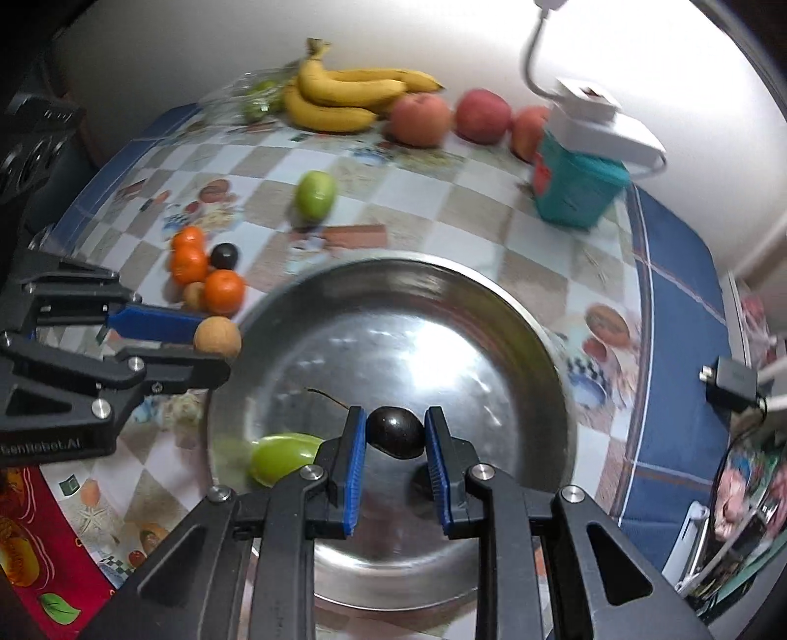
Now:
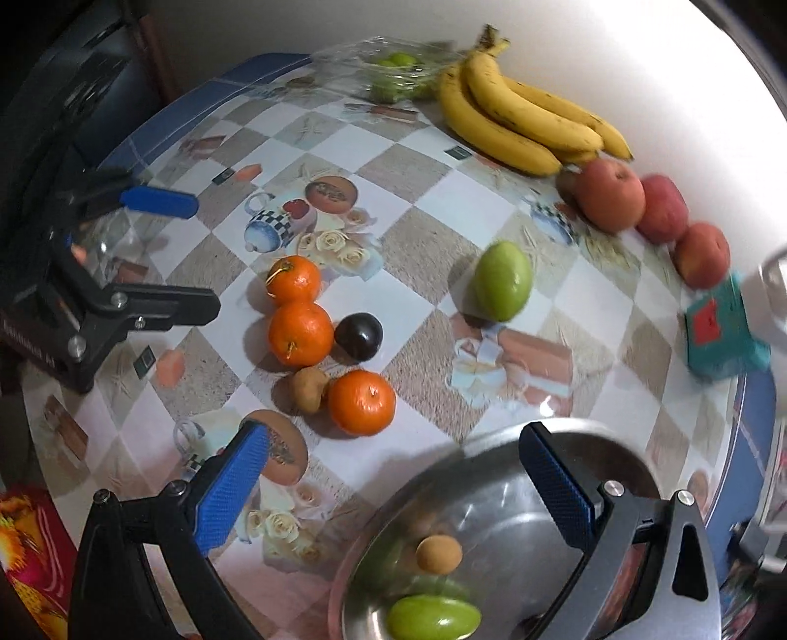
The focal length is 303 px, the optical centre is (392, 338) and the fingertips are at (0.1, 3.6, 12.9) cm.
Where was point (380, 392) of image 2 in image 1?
[231, 277]
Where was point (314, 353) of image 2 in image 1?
[194, 270]
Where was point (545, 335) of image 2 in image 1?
[361, 222]
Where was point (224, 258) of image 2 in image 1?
[150, 251]
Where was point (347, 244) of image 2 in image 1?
[222, 215]
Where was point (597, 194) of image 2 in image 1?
[401, 122]
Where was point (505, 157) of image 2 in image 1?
[332, 127]
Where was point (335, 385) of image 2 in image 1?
[206, 284]
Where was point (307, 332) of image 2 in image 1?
[189, 259]
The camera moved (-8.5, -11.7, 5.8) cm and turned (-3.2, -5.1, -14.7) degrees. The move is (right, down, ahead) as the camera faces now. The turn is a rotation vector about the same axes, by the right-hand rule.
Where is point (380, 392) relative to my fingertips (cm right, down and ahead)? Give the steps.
Same point in image 1: (231, 277)
Lens distortion: too large to triangulate
Estimated depth ~ 15.7 cm
Right of the camera = (x - centre x) * depth / focal length = (380 - 392) * 15.7 / 303 = -0.6 cm
Down from the camera = (y - centre y) * depth / focal length = (392 - 338) * 15.7 / 303 = 2.8 cm
From the fingertips = (right, down, depth) - fingertips = (-0.6, 2.8, 15.7) - (0.1, 3.6, 12.9) = (-0.7, -0.8, 2.8) cm
Would the fingertips close on that exact spot? no
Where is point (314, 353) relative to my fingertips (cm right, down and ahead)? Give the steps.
Same point in image 1: (194, 270)
Lens distortion: too large to triangulate
Estimated depth ~ 16.5 cm
Right of the camera = (x - centre x) * depth / focal length = (314 - 392) * 16.5 / 303 = -4.2 cm
Down from the camera = (y - centre y) * depth / focal length = (353 - 338) * 16.5 / 303 = 0.8 cm
From the fingertips = (right, down, depth) - fingertips = (-4.2, 0.8, 16.5) - (0.1, 3.6, 12.9) = (-4.3, -2.8, 3.6) cm
Would the fingertips close on that exact spot? no
